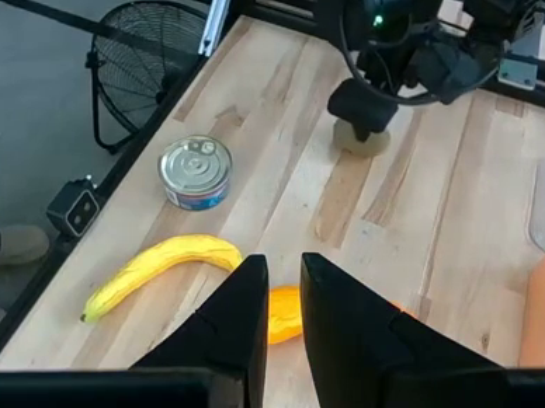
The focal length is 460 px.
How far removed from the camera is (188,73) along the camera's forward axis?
0.66 m

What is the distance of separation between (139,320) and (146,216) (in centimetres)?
12.4

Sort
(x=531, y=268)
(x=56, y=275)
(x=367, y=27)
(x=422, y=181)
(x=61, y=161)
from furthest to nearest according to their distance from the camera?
(x=61, y=161)
(x=422, y=181)
(x=531, y=268)
(x=56, y=275)
(x=367, y=27)

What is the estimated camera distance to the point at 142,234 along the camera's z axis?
0.52 metres

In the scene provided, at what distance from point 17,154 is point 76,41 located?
1.965ft

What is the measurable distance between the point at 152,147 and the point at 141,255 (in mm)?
170

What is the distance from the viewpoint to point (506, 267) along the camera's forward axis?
0.53m

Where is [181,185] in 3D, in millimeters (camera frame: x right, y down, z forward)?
(-103, -20, 510)

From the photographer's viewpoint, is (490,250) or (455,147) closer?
(490,250)

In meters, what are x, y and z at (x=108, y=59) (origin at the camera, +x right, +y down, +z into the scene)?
(-0.494, -0.435, 1.347)

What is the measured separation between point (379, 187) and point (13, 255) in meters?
1.13

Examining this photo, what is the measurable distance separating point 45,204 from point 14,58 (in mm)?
742

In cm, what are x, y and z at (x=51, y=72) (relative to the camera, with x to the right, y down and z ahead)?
(-87.4, -52.1, 175.1)

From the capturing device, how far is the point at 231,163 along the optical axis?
20.85 inches

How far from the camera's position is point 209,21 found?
2.169 ft

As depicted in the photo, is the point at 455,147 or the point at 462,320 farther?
the point at 455,147

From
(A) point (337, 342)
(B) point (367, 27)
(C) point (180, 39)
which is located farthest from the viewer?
(C) point (180, 39)

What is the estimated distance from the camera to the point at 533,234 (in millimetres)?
554

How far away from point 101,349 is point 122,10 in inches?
40.02

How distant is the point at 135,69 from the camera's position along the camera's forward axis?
1.33 m

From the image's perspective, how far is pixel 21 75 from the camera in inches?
68.40

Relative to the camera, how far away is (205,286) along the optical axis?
0.49 metres

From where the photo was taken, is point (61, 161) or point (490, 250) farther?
point (61, 161)
